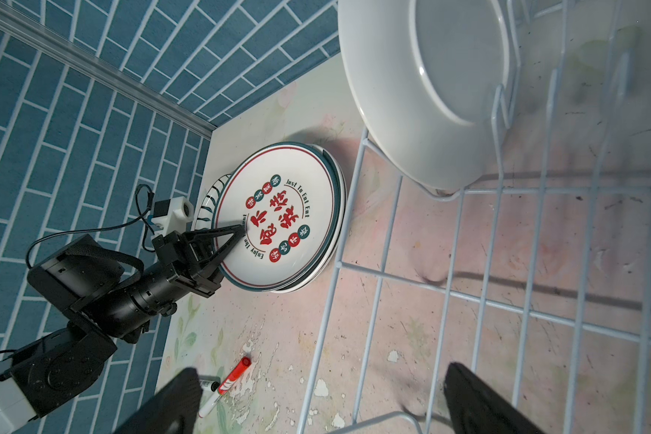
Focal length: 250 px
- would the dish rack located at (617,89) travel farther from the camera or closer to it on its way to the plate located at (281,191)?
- Farther
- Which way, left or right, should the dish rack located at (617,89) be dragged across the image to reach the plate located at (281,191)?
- Left
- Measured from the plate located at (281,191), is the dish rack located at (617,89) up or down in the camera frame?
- Up
